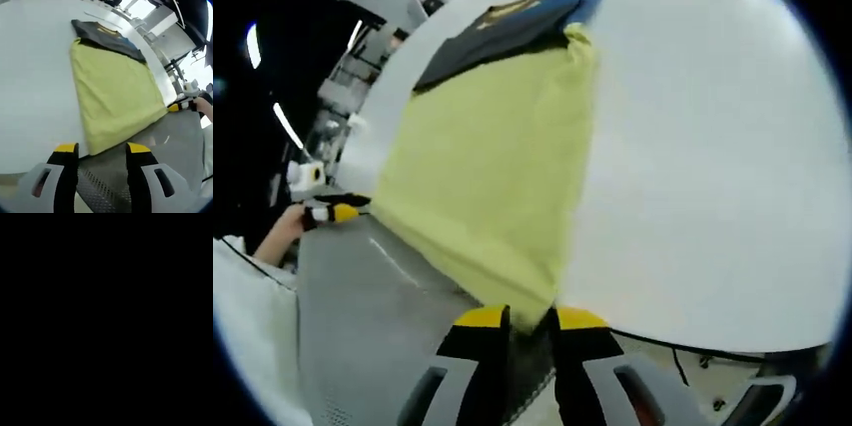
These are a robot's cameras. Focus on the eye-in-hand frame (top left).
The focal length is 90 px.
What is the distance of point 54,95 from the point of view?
12.3 centimetres

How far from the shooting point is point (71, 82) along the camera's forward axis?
145 millimetres

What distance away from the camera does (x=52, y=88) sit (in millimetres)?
123

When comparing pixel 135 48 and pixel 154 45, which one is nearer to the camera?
pixel 135 48

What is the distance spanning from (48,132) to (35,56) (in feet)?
0.44

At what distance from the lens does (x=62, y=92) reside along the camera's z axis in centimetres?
13.1

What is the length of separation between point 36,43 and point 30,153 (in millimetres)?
203

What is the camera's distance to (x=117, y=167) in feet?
0.47

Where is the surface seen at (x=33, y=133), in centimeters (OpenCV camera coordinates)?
(-9.2, 3.6, 8.9)

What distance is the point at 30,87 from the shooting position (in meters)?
0.10

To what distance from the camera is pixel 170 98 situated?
46.1cm

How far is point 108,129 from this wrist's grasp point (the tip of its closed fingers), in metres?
0.03

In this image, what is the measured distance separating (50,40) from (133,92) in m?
0.24

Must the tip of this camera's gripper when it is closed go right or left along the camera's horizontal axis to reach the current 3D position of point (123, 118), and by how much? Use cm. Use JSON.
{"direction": "right", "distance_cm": 4.3}

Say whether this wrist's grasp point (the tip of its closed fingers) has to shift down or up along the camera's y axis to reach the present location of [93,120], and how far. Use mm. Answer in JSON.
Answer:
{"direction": "up", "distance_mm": 26}

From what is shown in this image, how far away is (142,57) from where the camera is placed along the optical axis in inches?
13.87

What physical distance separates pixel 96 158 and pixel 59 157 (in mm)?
74

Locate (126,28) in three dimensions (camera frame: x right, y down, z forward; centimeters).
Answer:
(17.2, -63.3, 55.7)

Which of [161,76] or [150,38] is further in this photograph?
[150,38]

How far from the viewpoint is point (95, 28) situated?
259 millimetres

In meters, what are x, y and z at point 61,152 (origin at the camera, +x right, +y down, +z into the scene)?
(-0.046, 0.048, 0.080)

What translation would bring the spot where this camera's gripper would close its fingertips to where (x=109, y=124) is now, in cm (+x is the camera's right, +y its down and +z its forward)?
(1.4, -1.7, 3.4)

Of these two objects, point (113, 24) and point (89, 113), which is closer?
point (89, 113)

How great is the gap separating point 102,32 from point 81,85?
27.2cm

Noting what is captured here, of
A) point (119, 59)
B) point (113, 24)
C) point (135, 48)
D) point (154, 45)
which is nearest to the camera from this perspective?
point (119, 59)

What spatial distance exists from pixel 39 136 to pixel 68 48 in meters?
0.18

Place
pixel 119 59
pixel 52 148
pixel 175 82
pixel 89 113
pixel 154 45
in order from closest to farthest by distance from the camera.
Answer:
pixel 52 148
pixel 89 113
pixel 119 59
pixel 175 82
pixel 154 45
